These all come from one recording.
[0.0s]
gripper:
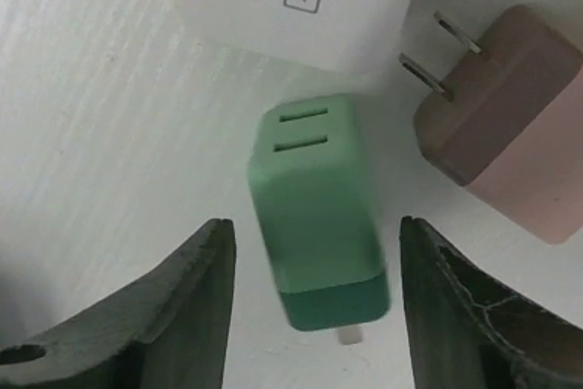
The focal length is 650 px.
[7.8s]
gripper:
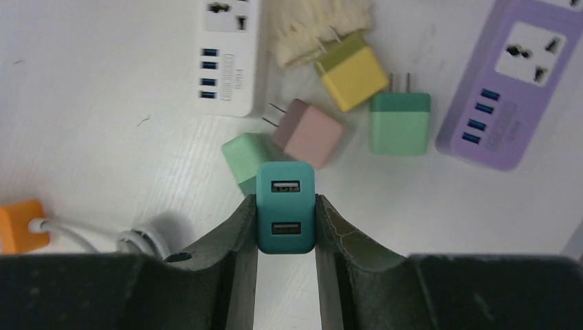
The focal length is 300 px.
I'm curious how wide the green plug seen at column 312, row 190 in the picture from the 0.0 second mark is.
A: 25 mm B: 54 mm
A: 25 mm
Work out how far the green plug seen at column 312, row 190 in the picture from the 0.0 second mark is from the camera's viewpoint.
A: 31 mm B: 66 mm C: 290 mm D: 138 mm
D: 138 mm
